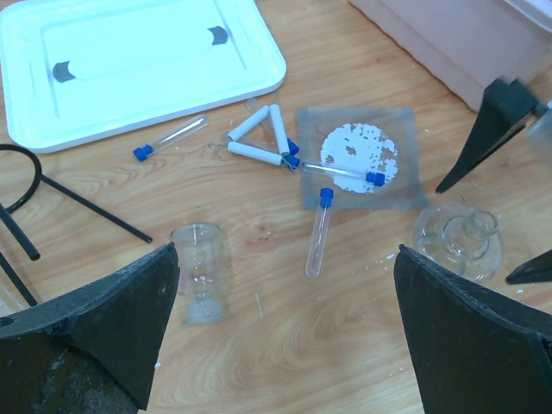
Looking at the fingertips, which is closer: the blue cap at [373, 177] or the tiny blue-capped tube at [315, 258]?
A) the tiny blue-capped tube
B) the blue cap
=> A)
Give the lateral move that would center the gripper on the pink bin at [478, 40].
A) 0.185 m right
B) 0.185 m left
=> A)
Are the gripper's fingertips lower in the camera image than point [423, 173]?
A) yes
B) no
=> A)
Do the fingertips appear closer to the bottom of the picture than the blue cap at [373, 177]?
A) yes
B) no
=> A)
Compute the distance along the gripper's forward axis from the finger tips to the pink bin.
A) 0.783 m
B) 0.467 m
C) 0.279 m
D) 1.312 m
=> C)
